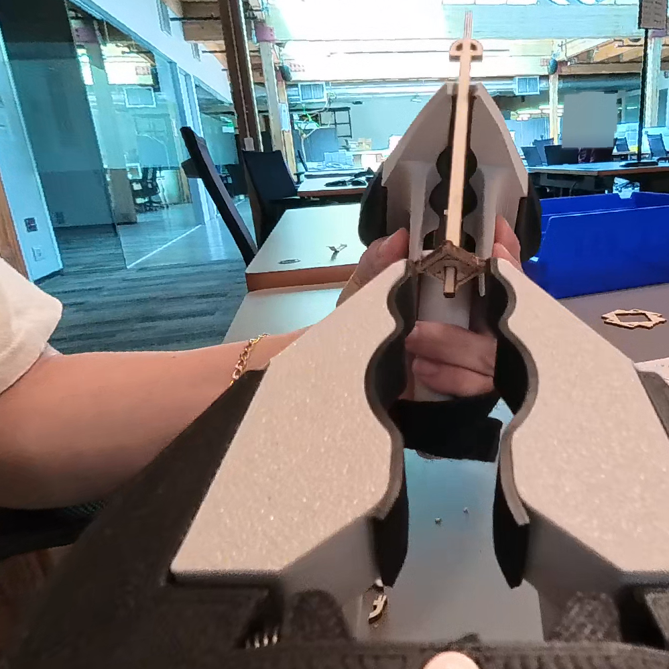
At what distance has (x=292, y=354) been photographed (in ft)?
0.333

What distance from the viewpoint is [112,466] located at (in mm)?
358

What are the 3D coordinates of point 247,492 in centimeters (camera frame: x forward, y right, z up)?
(7.7, -1.0, -2.1)

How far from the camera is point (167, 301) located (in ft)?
13.239

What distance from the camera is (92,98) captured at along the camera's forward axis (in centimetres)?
523.9

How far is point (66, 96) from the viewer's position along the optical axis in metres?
5.154

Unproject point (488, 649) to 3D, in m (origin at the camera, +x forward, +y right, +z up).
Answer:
(0.051, 0.016, -0.030)

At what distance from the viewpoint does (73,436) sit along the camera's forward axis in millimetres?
356

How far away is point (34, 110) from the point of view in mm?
5164

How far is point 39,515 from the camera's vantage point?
404 mm
